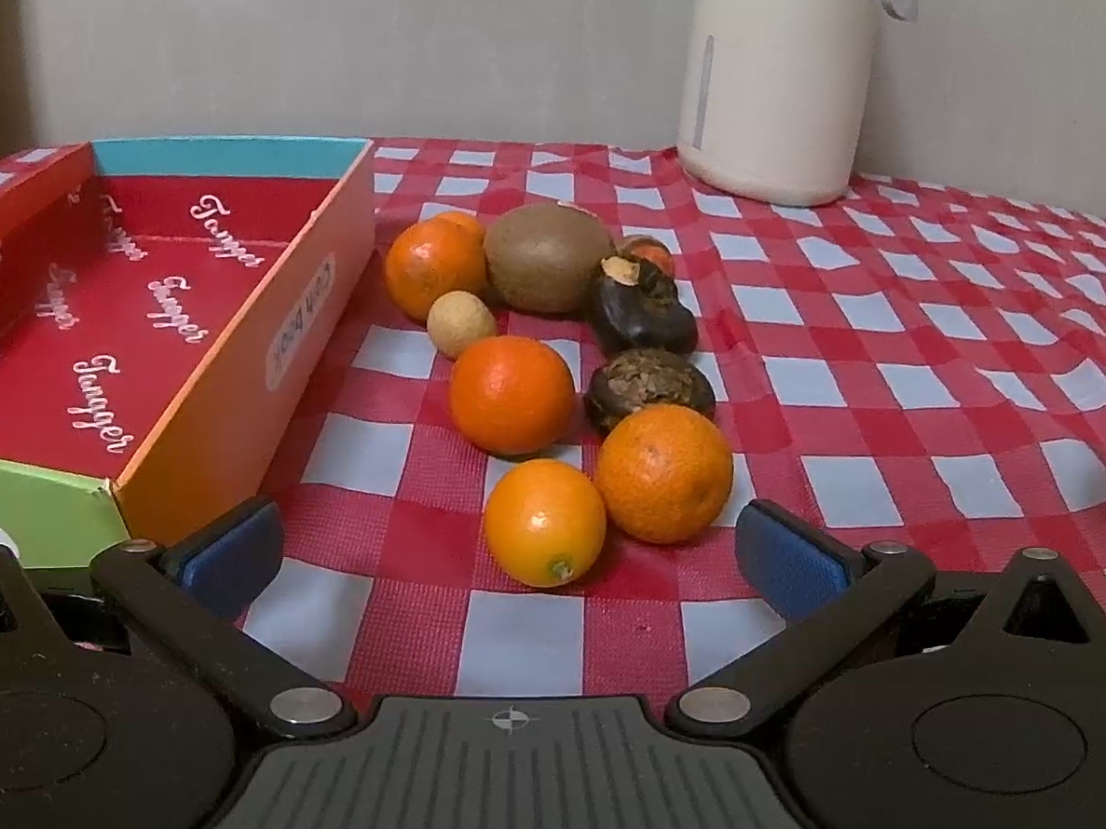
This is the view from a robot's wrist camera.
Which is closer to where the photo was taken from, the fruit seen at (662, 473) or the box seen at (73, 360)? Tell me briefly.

The fruit.

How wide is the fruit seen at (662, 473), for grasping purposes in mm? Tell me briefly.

Probably around 36 millimeters.

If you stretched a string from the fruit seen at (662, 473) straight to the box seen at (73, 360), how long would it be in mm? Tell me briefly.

roughly 233 millimeters

